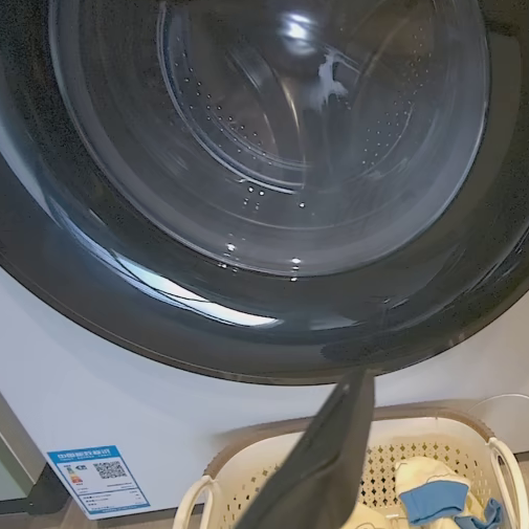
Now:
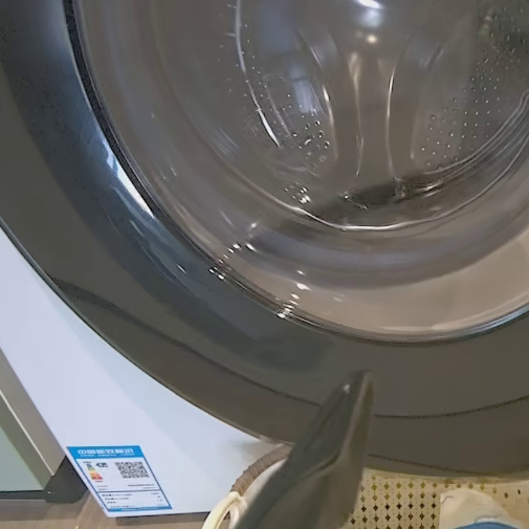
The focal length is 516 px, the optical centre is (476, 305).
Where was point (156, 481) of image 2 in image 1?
[133, 479]
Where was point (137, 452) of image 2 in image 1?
[114, 451]
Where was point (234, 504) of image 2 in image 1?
[206, 487]
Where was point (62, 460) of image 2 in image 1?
[43, 467]
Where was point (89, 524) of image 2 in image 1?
out of view
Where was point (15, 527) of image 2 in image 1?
out of view
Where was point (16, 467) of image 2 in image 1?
out of view
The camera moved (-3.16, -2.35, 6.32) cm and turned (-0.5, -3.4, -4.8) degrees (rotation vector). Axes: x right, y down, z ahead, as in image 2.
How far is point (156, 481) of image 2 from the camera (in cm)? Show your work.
Same point in image 1: (133, 479)
Lens distortion: too large to triangulate
Estimated depth: about 51.0 cm
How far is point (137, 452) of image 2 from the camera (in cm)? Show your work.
Same point in image 1: (114, 451)
Lens distortion: too large to triangulate
Estimated depth: about 48.0 cm
